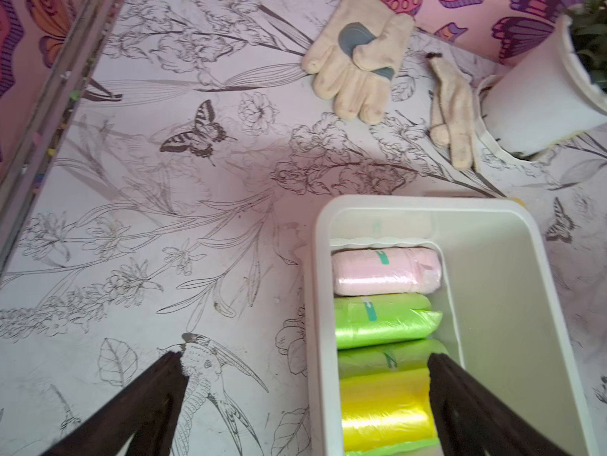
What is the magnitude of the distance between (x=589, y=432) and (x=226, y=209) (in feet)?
1.23

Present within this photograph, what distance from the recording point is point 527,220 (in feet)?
0.76

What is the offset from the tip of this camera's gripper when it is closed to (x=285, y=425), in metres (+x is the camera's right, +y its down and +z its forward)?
(-0.020, 0.148, 0.181)

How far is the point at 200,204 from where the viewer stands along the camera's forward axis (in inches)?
12.07

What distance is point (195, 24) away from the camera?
1.170 ft

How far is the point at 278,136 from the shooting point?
1.138 ft

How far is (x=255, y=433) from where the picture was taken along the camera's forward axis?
270mm

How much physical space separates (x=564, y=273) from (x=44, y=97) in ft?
2.60

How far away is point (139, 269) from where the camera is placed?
278mm

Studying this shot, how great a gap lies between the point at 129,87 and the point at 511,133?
0.55 meters

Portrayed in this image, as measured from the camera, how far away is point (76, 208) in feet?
0.91

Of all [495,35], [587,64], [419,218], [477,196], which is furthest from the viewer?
[495,35]

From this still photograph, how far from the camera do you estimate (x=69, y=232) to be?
27.2cm

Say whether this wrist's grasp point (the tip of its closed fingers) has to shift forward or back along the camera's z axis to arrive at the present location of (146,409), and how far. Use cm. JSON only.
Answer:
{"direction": "back", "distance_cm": 2.2}

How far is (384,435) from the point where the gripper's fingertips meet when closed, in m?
0.18

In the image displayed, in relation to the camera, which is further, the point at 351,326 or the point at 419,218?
the point at 351,326

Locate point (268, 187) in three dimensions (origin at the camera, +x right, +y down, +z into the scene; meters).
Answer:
(-0.046, -0.049, 0.329)

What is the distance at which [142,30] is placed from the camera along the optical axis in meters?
0.34

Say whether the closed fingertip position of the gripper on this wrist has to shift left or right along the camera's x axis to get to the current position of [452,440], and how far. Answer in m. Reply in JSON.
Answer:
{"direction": "right", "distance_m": 0.048}

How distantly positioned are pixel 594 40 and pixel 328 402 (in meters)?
0.47

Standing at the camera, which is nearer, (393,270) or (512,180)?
(393,270)

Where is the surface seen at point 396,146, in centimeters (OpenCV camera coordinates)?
(14.2, -11.7, 38.7)

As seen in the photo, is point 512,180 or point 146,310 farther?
point 512,180

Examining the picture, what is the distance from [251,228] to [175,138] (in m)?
0.14

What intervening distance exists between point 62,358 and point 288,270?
0.23 m

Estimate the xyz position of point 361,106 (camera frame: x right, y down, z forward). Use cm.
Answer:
(8.7, -16.9, 37.6)

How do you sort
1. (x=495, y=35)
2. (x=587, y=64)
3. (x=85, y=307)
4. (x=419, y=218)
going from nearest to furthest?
(x=419, y=218) < (x=85, y=307) < (x=587, y=64) < (x=495, y=35)
